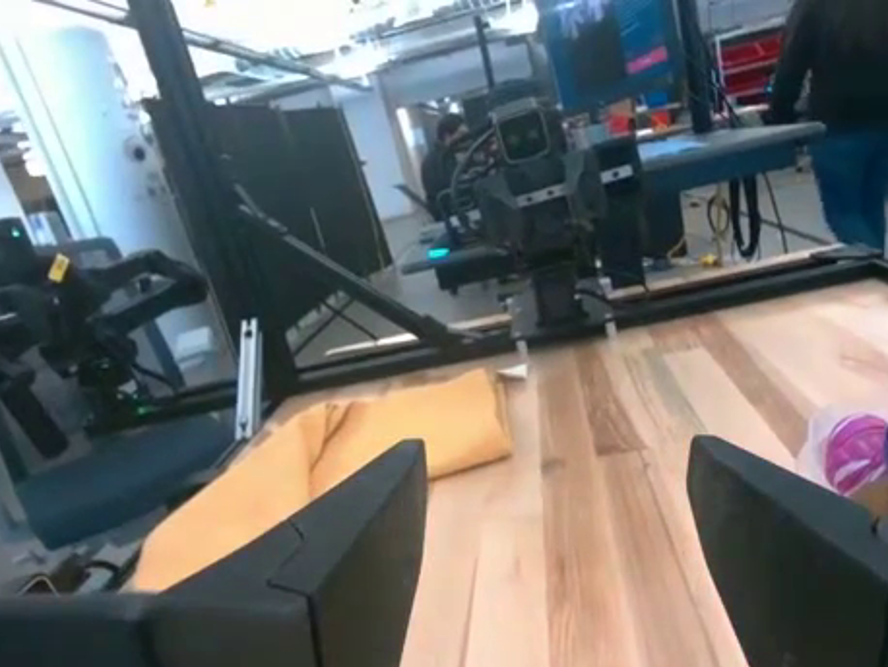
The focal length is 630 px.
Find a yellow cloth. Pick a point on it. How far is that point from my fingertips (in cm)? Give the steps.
Where the fingertips would meet: at (560, 460), depth: about 10.9 cm
Yellow cloth: at (330, 439), depth: about 60.9 cm
Forward = object depth - fingertip depth = 60.9 - 10.9 = 50.0 cm
Right of the fingertips: about -17.3 cm
Down from the fingertips: about 6.5 cm
Distance = sqrt(forward^2 + right^2 + down^2) = sqrt(50.0^2 + (-17.3)^2 + 6.5^2) = 53.3 cm
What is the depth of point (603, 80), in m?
1.183
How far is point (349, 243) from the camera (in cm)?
527.4
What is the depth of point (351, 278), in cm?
76.8
